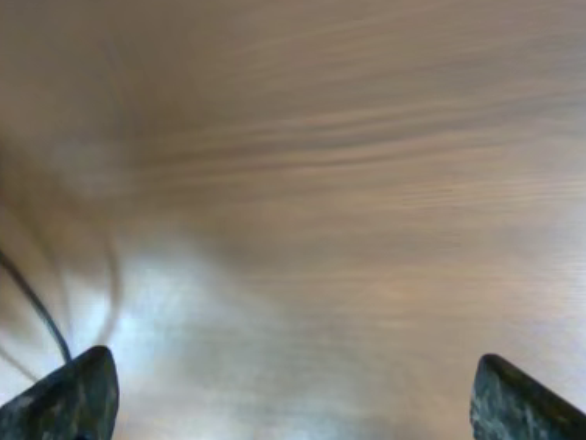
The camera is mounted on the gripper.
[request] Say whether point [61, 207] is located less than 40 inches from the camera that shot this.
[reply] yes
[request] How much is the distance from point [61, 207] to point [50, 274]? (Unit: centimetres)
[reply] 7.3 centimetres
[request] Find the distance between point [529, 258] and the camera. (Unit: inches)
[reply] 10.0 inches
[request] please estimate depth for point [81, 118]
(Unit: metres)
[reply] 0.320 metres
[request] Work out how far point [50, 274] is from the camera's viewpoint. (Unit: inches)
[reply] 16.1 inches
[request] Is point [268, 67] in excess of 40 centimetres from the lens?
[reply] no
